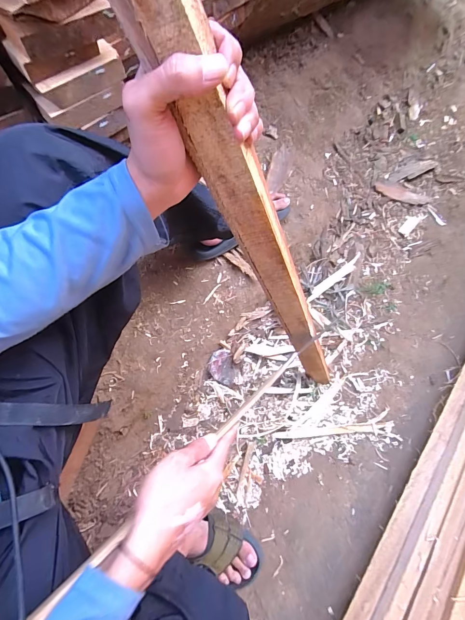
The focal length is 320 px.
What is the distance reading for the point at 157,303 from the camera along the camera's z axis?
71.0 cm

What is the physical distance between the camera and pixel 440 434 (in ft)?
1.842

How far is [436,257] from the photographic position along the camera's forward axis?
0.863m

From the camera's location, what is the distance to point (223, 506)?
664 mm

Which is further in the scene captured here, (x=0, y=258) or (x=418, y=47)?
(x=418, y=47)

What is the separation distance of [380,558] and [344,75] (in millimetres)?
1244

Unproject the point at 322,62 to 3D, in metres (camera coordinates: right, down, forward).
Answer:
(0.278, -0.765, 0.981)

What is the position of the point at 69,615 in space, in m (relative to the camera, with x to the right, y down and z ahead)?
(-0.128, 0.239, 0.248)

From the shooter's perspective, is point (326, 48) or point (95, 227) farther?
point (326, 48)

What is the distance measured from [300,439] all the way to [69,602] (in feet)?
1.715

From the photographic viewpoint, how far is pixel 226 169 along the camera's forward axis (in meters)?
0.267

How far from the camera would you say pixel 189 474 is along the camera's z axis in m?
0.324

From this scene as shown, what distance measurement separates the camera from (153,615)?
1.339 feet

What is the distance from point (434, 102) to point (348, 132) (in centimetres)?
36.7

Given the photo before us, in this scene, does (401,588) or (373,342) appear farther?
(373,342)

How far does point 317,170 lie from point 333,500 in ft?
2.702

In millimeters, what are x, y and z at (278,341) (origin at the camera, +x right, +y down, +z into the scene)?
(112, 76, 778)

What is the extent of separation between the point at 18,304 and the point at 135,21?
0.227m

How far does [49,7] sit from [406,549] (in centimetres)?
84.7

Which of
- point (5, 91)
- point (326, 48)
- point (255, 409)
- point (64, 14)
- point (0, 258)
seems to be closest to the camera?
point (0, 258)

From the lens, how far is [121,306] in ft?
1.334

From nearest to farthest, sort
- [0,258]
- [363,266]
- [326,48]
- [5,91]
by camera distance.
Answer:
[0,258], [5,91], [363,266], [326,48]

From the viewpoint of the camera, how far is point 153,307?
27.82 inches
